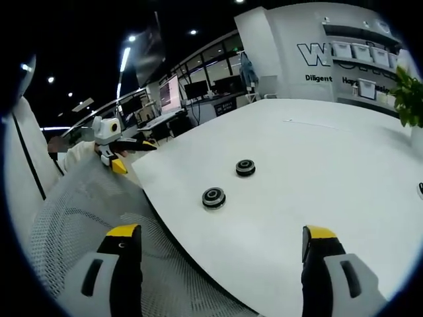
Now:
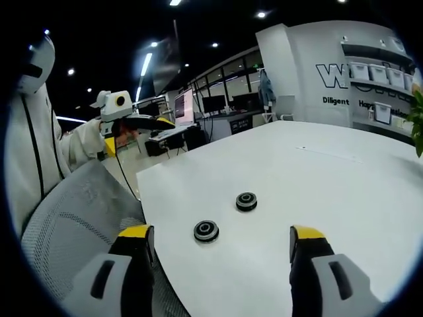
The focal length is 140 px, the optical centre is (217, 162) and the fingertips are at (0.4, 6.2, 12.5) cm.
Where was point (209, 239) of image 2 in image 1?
[217, 204]
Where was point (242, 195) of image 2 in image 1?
[241, 162]
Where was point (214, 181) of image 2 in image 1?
[211, 156]
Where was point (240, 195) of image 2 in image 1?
[239, 162]
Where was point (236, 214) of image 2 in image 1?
[237, 179]
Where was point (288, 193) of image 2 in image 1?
[282, 159]
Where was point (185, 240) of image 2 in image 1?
[194, 208]
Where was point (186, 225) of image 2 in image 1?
[193, 195]
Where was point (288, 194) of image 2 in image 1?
[282, 159]
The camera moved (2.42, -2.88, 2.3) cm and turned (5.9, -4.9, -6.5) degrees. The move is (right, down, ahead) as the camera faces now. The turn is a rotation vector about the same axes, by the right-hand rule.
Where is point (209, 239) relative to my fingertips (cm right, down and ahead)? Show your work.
In image 1: (217, 204)
Lens distortion: too large to triangulate
Depth ≈ 20.3 cm
Right of the camera ≈ -1.4 cm
Down from the camera ≈ 12.6 cm
From the fingertips = (right, down, depth) - fingertips = (-1.4, 12.6, 20.3) - (0.4, 6.2, 12.5) = (-1.8, 6.4, 7.8) cm
Would the fingertips close on that exact spot? no
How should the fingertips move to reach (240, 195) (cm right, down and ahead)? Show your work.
In image 1: (239, 162)
Lens distortion: too large to triangulate
Depth ≈ 28.4 cm
Right of the camera ≈ 4.7 cm
Down from the camera ≈ 7.0 cm
From the fingertips = (right, down, depth) - fingertips = (4.7, 7.0, 28.4) - (0.4, 6.2, 12.5) = (4.3, 0.8, 15.9) cm
Would the fingertips close on that exact spot? no
